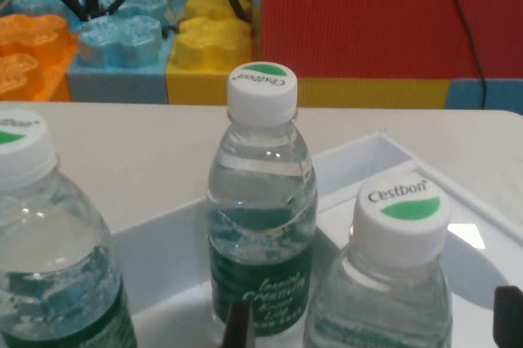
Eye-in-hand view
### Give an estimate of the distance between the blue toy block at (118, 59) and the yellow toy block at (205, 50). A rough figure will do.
It comes to 0.13 metres.

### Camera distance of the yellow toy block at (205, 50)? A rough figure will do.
About 0.83 metres.

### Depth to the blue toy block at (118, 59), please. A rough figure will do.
Estimated at 0.83 metres.

